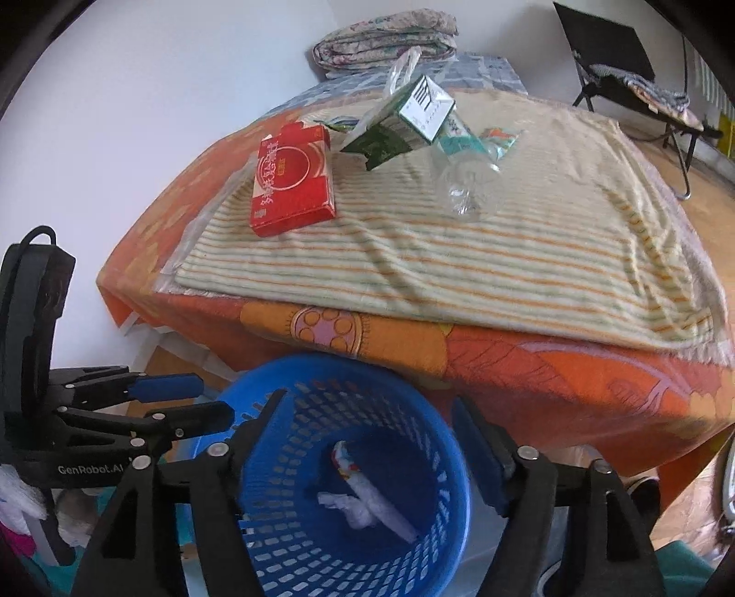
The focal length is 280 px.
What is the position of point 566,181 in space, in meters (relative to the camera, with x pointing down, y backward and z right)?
(-0.136, -0.204, 0.193)

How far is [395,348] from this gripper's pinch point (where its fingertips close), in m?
0.05

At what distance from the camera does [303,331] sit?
191 millimetres

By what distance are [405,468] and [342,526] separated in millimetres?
134

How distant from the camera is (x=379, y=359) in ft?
0.56

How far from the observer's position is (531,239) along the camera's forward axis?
0.18m

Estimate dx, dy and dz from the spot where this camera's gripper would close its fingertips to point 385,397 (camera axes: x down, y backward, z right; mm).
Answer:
(31, -109, 12)

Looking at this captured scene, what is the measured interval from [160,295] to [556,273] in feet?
1.34

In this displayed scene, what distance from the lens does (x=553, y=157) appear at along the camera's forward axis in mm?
228

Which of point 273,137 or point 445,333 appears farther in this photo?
point 273,137

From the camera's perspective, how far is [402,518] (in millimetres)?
324

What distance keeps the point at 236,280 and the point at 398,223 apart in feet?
0.49

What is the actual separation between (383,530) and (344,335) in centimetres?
32.4

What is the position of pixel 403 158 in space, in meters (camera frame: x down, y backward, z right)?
(-0.173, -0.269, 0.036)

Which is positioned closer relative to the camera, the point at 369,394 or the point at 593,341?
the point at 593,341

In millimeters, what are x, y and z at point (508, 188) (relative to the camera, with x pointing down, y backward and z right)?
(-116, -210, 123)

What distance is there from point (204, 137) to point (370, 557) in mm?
1224

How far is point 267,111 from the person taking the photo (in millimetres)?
932

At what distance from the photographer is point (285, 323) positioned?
19.8 cm

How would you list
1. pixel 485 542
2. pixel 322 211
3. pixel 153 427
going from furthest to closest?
pixel 485 542 → pixel 322 211 → pixel 153 427

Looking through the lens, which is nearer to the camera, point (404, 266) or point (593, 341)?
point (593, 341)

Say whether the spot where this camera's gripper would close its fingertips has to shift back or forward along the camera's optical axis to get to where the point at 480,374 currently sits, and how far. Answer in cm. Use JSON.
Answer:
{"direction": "forward", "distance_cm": 2.0}

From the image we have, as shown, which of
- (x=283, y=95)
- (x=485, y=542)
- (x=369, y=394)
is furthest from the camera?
(x=283, y=95)

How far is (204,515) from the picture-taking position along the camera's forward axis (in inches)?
1.79

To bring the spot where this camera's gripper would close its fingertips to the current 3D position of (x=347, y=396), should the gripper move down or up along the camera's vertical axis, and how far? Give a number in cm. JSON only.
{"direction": "down", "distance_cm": 4.4}

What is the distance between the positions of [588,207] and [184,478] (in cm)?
31.3

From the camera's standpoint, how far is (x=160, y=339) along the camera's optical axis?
0.74m
